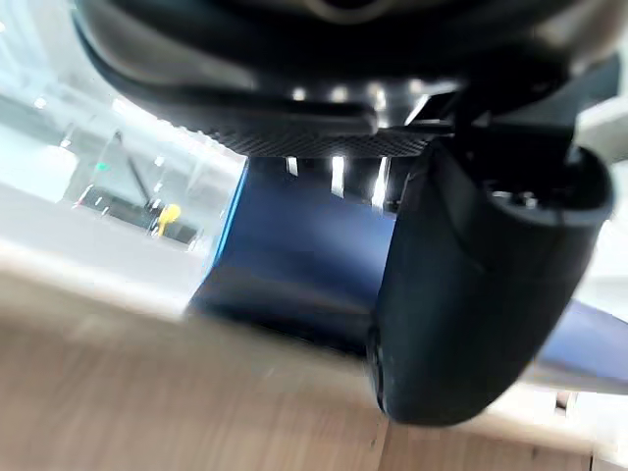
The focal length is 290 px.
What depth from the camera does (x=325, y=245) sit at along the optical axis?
0.279ft

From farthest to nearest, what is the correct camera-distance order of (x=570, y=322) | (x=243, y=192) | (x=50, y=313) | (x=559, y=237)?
(x=570, y=322)
(x=50, y=313)
(x=243, y=192)
(x=559, y=237)

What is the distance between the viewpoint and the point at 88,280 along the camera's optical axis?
105mm

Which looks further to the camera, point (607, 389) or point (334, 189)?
point (607, 389)

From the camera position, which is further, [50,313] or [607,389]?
[607,389]

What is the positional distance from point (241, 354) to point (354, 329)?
1.66 inches

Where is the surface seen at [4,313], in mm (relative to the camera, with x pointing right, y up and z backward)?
(-131, -26, -115)

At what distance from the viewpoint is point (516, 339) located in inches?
2.05

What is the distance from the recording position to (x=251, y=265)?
77 millimetres

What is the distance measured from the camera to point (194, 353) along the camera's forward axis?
0.110m

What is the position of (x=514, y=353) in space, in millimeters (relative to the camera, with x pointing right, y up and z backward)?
(35, -20, -55)

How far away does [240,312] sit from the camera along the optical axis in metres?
0.096

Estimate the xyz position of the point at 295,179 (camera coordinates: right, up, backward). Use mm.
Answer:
(-9, 21, -88)

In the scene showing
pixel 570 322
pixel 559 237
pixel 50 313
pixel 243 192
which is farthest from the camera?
pixel 570 322

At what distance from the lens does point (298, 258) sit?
0.268 feet

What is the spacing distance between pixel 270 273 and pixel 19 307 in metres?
0.108

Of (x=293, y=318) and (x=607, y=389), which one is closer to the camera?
(x=293, y=318)

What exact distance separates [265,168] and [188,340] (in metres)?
0.071

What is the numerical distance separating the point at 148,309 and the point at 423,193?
105mm

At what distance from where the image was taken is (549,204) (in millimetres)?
42

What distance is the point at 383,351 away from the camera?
0.240ft

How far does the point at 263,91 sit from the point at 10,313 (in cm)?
14.6
